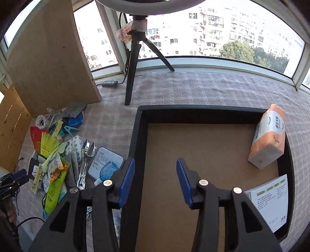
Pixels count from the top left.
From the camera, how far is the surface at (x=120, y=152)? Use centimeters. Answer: 24 cm
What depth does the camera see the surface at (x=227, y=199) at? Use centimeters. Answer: 6 cm
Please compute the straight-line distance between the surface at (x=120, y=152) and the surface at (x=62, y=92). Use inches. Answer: 12 in
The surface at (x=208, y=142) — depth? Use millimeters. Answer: 223 mm
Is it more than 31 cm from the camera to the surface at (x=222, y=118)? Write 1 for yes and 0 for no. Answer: 0
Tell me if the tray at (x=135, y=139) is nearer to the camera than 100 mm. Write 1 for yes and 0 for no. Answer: 0
